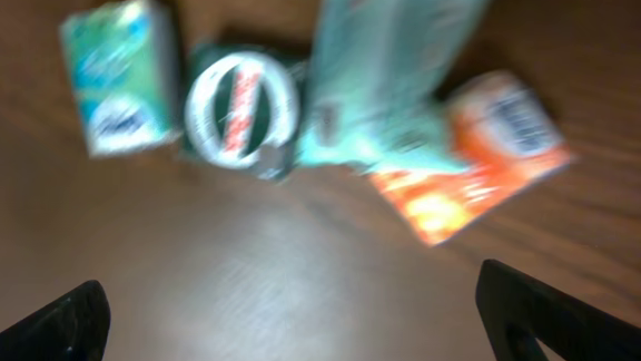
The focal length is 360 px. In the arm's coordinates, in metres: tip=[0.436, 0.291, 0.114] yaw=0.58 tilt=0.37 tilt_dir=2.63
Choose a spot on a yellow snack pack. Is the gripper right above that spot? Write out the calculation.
Yellow snack pack: pixel (509, 139)
Going straight down, the gripper lands at: (318, 211)
Gap right in the picture ≈ 0.086 m
Gap up in the picture ≈ 0.043 m
Picture right, in the arm's axes = (cos(yaw), sin(yaw)) = (cos(0.58), sin(0.58)) = (0.836, 0.548)
Picture up, in the arm's axes = (-sin(yaw), cos(yaw)) = (-0.548, 0.836)
Move = gap right × picture right + gap up × picture up = 0.086 × (0.836, 0.548) + 0.043 × (-0.548, 0.836) = (0.048, 0.083) m
Target = tip + move = (0.436, 0.291) + (0.048, 0.083) = (0.484, 0.374) m
Length of the move = √(0.048² + 0.083²) = 0.096 m
Lined up (within 0.02 m)? 0.096 ≥ 0.02, so no
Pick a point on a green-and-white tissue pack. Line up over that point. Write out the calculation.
Green-and-white tissue pack: pixel (118, 37)
Going straight down, the gripper lands at: (318, 211)
Gap right in the picture ≈ -0.102 m
Gap up in the picture ≈ 0.094 m
Picture right, in the arm's axes = (cos(yaw), sin(yaw)) = (cos(0.58), sin(0.58)) = (0.836, 0.548)
Picture up, in the arm's axes = (-sin(yaw), cos(yaw)) = (-0.548, 0.836)
Move = gap right × picture right + gap up × picture up = -0.102 × (0.836, 0.548) + 0.094 × (-0.548, 0.836) = (-0.137, 0.023) m
Target = tip + move = (0.436, 0.291) + (-0.137, 0.023) = (0.299, 0.314) m
Length of the move = √((-0.137)² + 0.023²) = 0.139 m
Already lined up (within 0.02 m)? 0.139 ≥ 0.02, so no
